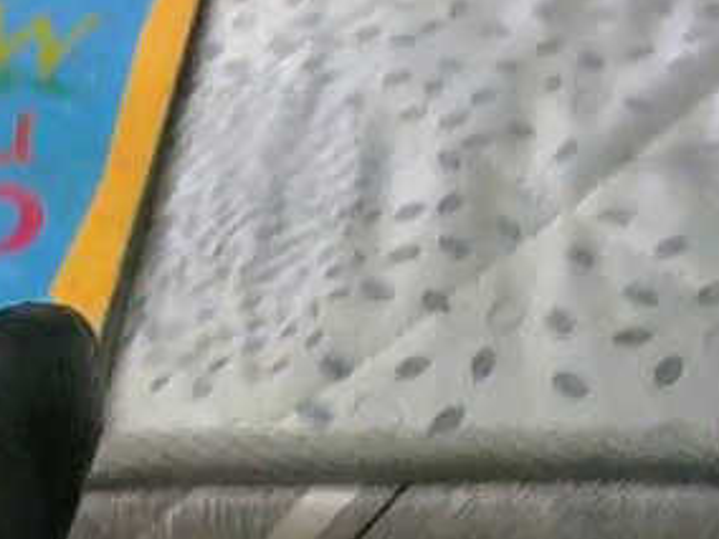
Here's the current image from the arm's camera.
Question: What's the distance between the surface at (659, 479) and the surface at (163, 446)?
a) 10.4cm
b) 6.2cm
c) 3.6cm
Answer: a)

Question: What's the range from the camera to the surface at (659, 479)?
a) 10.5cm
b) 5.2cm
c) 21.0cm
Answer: c)

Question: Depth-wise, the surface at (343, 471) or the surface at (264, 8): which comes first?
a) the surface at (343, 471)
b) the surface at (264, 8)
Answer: a)

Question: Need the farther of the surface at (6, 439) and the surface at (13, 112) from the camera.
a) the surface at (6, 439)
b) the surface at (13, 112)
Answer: b)

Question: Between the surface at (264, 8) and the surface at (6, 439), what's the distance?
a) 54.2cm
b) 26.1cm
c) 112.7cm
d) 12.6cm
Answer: b)

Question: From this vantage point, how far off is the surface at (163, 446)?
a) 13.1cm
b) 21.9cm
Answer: b)

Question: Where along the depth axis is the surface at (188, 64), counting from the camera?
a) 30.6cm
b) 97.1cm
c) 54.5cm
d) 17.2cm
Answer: a)

